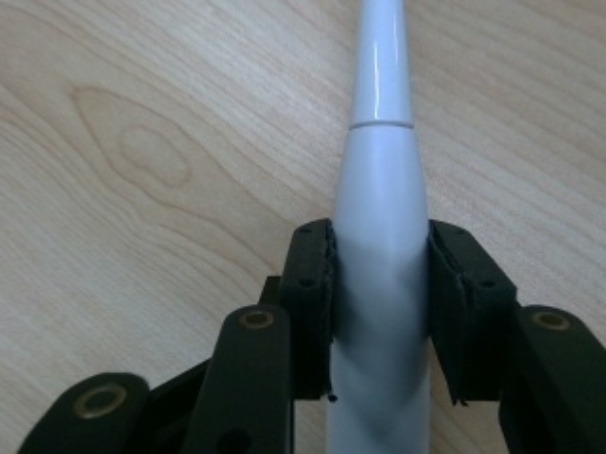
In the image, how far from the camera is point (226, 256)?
0.123m

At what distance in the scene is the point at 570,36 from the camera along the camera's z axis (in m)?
0.110

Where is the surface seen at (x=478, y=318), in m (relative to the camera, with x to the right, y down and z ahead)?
(0.030, 0.016, 0.069)

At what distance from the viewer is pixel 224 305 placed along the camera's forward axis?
4.83 inches

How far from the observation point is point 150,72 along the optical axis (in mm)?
128

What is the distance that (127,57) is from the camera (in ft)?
0.423

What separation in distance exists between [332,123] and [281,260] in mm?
42

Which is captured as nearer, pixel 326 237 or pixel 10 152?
pixel 326 237

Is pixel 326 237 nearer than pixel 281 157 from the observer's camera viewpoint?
Yes

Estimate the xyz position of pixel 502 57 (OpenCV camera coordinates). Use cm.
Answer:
(5.8, -4.9, 11.3)

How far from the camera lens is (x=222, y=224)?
0.405ft

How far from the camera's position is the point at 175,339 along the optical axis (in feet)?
0.409

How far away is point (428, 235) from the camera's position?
0.090 m

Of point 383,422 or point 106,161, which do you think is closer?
point 383,422

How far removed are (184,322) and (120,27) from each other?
9.1 centimetres

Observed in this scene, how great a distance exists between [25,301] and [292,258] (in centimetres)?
9.6

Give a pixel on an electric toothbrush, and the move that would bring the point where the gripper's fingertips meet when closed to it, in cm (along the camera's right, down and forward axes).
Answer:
(379, 218), offset (-0.3, -0.8, -2.5)

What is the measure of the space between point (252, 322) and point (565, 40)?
0.116m
